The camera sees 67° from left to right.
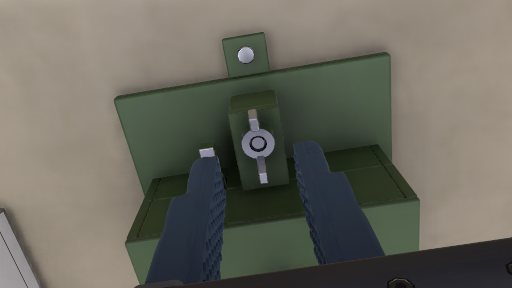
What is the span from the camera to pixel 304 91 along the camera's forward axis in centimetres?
22.2

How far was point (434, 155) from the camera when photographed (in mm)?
250

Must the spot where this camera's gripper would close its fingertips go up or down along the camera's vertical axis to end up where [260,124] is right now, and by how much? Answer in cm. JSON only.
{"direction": "up", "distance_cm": 2.1}

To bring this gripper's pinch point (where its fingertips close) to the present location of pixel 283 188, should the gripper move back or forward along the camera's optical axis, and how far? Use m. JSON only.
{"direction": "forward", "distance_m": 0.043}

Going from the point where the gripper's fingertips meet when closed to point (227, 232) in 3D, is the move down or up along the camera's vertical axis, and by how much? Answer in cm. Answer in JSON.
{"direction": "down", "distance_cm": 3.1}

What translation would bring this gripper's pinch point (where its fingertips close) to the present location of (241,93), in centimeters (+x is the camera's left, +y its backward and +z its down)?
(0.9, -5.8, -4.0)

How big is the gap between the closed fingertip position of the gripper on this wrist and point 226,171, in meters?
0.074

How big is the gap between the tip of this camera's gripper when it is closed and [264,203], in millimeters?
38

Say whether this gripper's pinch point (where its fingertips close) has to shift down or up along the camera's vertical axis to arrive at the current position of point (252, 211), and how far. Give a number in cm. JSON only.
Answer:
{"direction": "down", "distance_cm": 2.3}

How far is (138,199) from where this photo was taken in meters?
0.258

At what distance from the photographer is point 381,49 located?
22.1 centimetres

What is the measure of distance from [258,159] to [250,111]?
26mm

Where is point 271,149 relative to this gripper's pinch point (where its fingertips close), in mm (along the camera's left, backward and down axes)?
(-7, -26, -8)

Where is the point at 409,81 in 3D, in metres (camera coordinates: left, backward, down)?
(-0.091, -0.229, -0.037)

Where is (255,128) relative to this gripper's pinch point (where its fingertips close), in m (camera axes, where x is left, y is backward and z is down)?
(0.001, -0.011, -0.018)

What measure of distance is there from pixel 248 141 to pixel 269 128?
0.043ft

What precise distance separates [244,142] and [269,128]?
0.049ft

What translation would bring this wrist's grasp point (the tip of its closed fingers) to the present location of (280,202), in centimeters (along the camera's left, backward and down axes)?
(-1.1, -3.1, 1.9)

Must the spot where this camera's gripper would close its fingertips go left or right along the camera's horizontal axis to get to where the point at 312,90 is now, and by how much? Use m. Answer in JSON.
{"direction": "right", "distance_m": 0.031}

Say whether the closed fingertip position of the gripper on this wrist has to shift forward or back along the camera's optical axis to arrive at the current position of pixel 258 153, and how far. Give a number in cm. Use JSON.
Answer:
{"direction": "forward", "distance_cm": 2.7}
